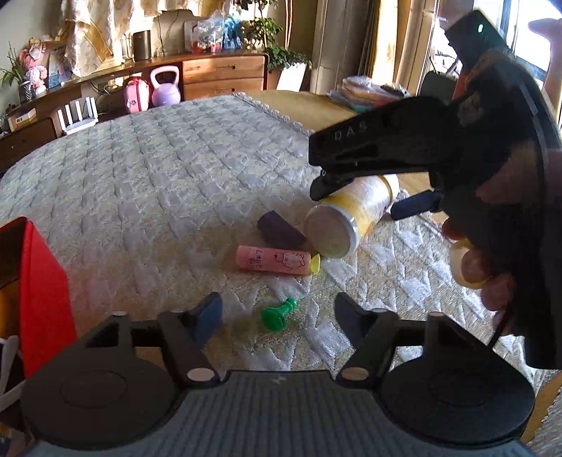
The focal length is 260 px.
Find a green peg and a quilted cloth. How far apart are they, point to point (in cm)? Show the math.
Green peg: pixel (279, 314), depth ≈ 15.5 cm
Quilted cloth: pixel (169, 176), depth ≈ 27.4 cm
Offset across the image ≈ 16.8 cm
Depth offset = 27.4 − 15.5 = 11.9 cm
Distance = √(offset across the image² + depth offset²) = √(16.8² + 11.9²) = 20.6 cm
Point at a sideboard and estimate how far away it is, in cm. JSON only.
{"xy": [225, 76], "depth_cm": 133.0}
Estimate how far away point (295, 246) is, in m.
0.20
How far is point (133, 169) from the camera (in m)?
0.28
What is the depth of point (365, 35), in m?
1.26
